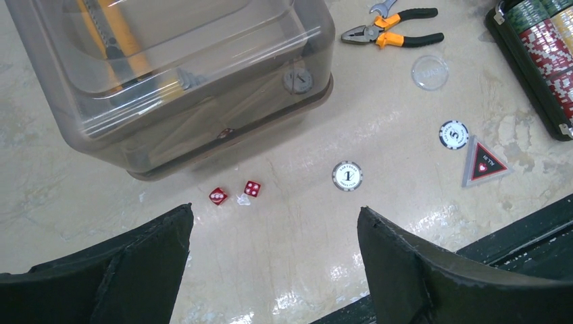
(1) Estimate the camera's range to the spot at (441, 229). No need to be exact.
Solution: 385mm
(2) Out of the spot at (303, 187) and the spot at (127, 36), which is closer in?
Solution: The spot at (127, 36)
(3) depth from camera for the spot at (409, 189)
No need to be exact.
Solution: 388mm
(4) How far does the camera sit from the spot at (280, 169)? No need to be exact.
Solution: 386mm
